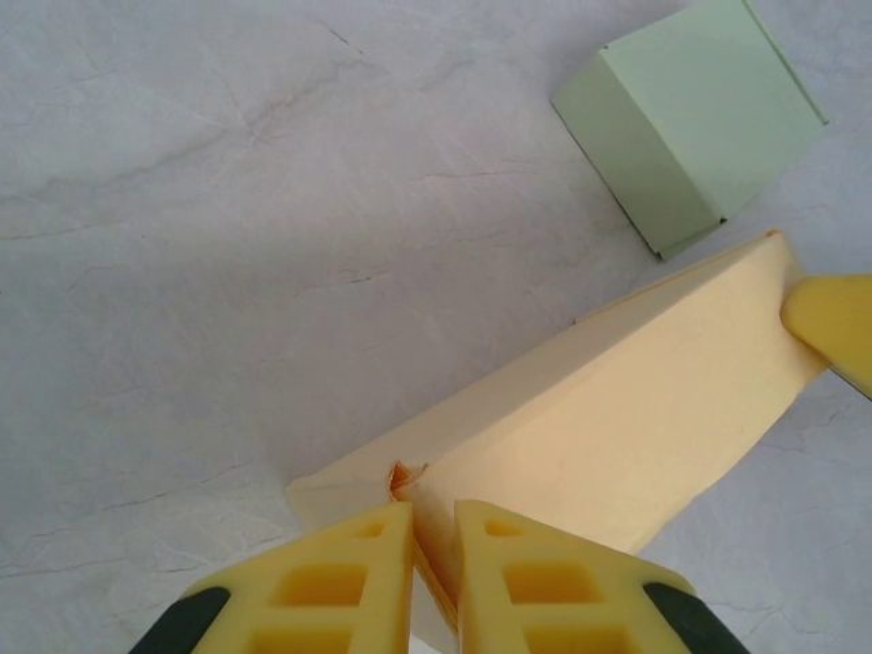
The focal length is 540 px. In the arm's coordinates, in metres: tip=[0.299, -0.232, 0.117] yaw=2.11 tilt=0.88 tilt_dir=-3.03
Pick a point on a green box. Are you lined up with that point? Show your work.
Green box: pixel (695, 123)
Where the gripper would land, going straight down: (432, 531)
Error right in the picture ≈ 0.175 m
Error up in the picture ≈ 0.185 m
Picture right, in the arm's axes = (cos(yaw), sin(yaw)) = (cos(2.11), sin(2.11)) = (-0.513, 0.858)
Picture up, in the arm's axes = (-sin(yaw), cos(yaw)) = (-0.858, -0.513)
Move = error right * picture right + error up * picture up = 0.175 * (-0.513, 0.858) + 0.185 * (-0.858, -0.513) = (-0.249, 0.055) m
New position = tip + move = (0.299, -0.232) + (-0.249, 0.055) = (0.050, -0.177) m
Distance to move = sqrt((-0.249)^2 + 0.055^2) = 0.255 m
Lined up (within 0.02 m)? 0.255 >= 0.02, so no
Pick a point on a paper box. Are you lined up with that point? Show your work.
Paper box: pixel (641, 409)
Where the gripper would land, going straight down: (432, 531)
Error right in the picture ≈ 0.052 m
Error up in the picture ≈ 0.025 m
Picture right, in the arm's axes = (cos(yaw), sin(yaw)) = (cos(2.11), sin(2.11)) = (-0.513, 0.858)
Picture up, in the arm's axes = (-sin(yaw), cos(yaw)) = (-0.858, -0.513)
Move = error right * picture right + error up * picture up = 0.052 * (-0.513, 0.858) + 0.025 * (-0.858, -0.513) = (-0.048, 0.032) m
New position = tip + move = (0.299, -0.232) + (-0.048, 0.032) = (0.251, -0.200) m
Distance to move = sqrt((-0.048)^2 + 0.032^2) = 0.058 m
Lined up (within 0.02 m)? 0.058 >= 0.02, so no
